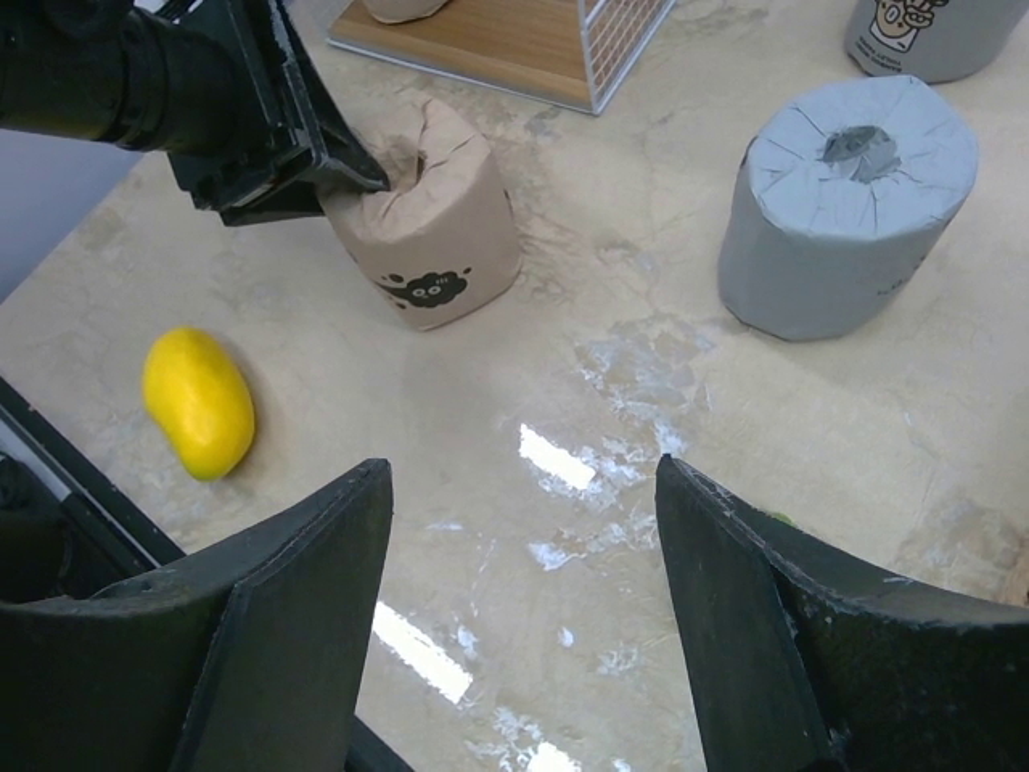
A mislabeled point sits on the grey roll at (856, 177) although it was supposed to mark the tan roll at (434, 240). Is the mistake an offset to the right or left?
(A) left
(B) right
B
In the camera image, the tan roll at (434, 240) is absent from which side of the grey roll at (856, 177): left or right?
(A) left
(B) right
B
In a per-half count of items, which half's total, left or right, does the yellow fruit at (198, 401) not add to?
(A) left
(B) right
B
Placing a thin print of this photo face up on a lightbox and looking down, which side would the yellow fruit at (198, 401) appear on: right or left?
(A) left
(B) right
A
